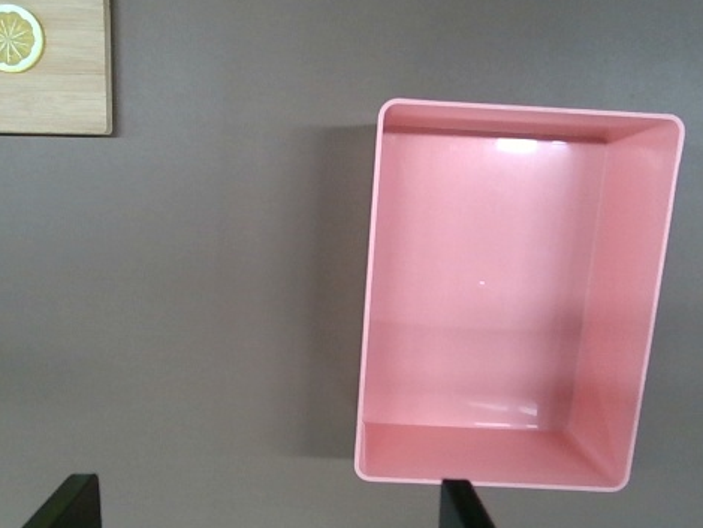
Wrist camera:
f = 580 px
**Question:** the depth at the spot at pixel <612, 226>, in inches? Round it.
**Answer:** 22 in.

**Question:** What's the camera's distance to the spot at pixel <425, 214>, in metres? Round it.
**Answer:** 0.57 m.

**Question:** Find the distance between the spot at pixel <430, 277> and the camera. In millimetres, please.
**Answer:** 580 mm.

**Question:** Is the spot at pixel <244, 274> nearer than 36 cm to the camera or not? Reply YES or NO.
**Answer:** NO.

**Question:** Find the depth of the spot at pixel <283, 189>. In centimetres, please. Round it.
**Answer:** 56 cm.

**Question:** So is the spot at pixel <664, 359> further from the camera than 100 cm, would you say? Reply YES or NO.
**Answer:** NO.

